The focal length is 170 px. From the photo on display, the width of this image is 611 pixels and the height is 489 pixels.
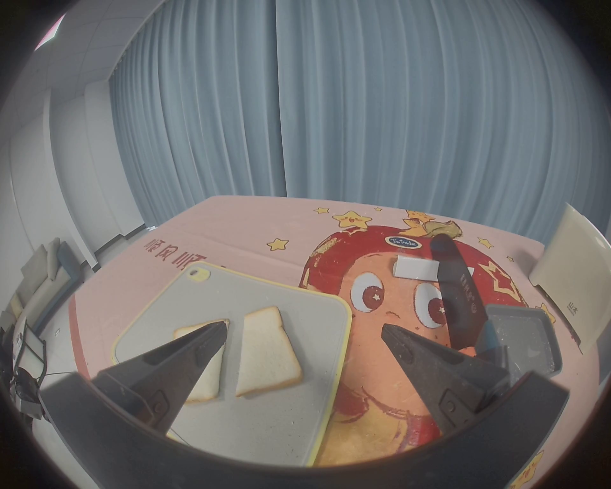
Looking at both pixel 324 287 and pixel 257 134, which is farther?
pixel 257 134

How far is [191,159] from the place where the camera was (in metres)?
1.144

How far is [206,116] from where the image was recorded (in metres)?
0.896

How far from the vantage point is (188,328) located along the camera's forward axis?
0.468 ft

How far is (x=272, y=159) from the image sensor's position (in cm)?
90.1

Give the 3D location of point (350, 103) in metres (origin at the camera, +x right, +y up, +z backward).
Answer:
(0.217, 0.678, -0.634)

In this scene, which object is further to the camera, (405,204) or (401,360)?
(405,204)

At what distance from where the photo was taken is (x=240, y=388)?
10.4cm

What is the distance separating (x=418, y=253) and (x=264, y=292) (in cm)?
24.1

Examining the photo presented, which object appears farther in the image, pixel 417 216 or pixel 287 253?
pixel 417 216

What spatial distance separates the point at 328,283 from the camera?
20.3cm

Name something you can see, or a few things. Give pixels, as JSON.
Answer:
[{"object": "knife", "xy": [460, 289]}, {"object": "dark grey plate", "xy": [528, 337]}]

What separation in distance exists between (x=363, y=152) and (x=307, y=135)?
1.027 feet

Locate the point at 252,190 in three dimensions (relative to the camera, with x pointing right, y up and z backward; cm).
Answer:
(-36.6, 37.4, -109.0)

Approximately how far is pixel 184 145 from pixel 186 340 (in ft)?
5.459

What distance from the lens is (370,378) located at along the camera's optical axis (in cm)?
11.1

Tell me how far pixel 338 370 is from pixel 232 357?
0.097 meters

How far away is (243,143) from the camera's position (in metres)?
0.908
